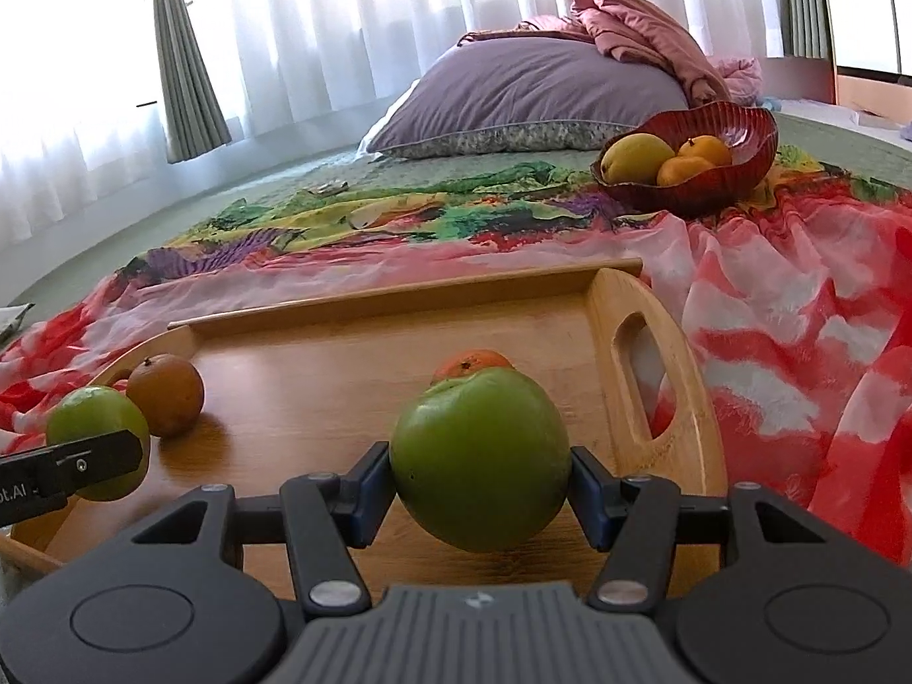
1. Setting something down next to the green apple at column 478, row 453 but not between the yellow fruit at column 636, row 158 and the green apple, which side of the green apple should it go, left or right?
left
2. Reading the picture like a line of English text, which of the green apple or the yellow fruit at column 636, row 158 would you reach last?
the yellow fruit
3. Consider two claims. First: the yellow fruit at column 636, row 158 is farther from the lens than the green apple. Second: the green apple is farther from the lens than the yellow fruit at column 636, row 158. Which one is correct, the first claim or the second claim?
the first claim
